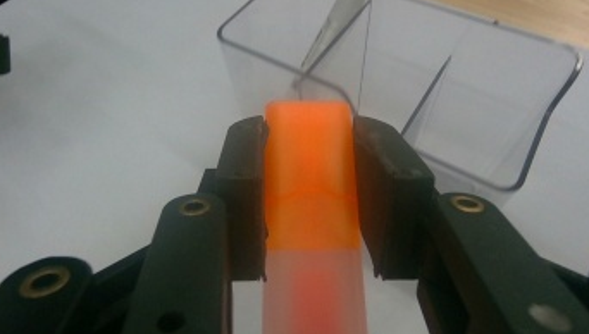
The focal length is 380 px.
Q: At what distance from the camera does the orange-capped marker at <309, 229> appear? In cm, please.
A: 8.6
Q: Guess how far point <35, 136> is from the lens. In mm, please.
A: 259
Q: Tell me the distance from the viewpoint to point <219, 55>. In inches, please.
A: 11.5
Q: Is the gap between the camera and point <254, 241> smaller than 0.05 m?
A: No
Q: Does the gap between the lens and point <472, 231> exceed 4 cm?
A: Yes
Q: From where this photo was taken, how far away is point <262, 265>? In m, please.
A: 0.082
